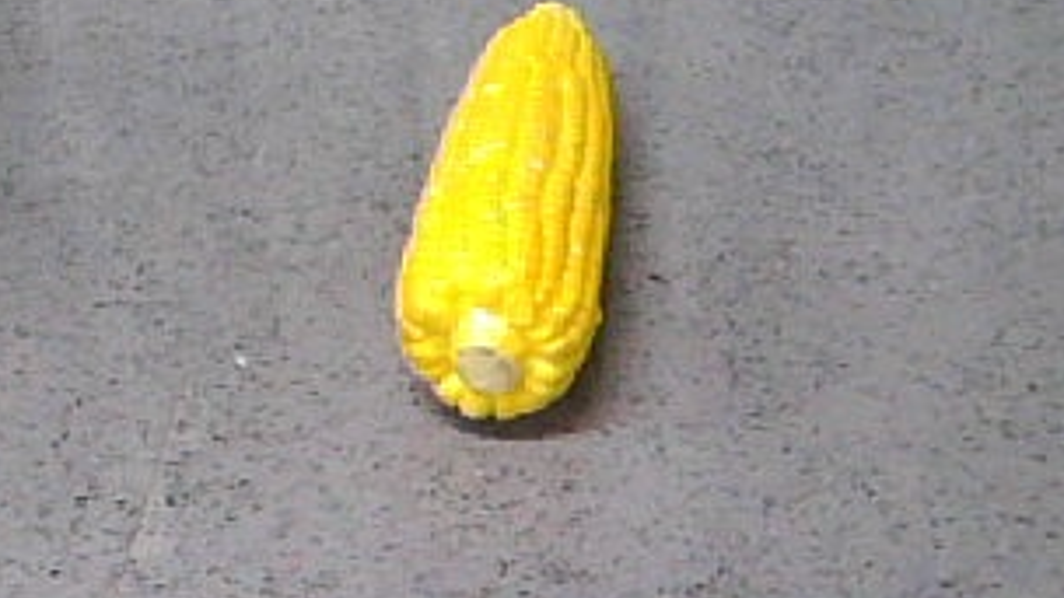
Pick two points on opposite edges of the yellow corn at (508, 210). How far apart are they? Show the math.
Physical size ≈ 4.8 cm
Opposite edges: (423, 202), (607, 220)
Size in the image = √((607 − 423)² + (220 − 202)²) = 185 px
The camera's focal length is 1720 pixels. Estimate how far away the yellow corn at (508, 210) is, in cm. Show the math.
Distance = focal length × physical size ÷ size in the image = 1720 × 4.8 ÷ 185 = 44.6 cm
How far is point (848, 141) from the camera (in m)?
0.525
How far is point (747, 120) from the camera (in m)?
0.536
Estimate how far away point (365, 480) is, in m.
0.422
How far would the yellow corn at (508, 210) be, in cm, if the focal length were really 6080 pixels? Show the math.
Distance = focal length × physical size ÷ size in the image = 6080 × 4.8 ÷ 185 = 157.8 cm
